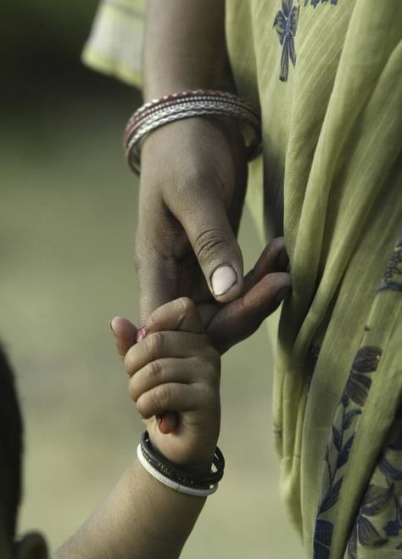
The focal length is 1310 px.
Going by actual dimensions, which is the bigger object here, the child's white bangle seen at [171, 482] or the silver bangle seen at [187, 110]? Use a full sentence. In reality, between the child's white bangle seen at [171, 482] and the silver bangle seen at [187, 110], the bigger object is the silver bangle.
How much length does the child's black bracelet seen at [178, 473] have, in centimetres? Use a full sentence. The maximum extent of the child's black bracelet seen at [178, 473] is roughly 4.2 cm.
